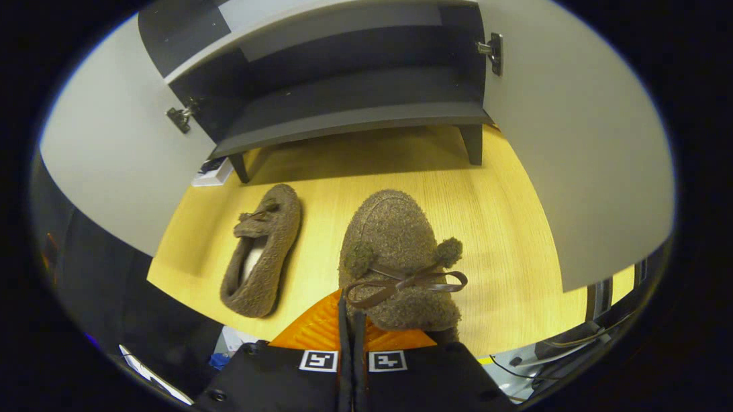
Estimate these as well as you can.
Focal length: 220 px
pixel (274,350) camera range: 6.1 centimetres
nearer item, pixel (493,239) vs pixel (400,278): pixel (400,278)
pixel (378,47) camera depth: 35.6 centimetres
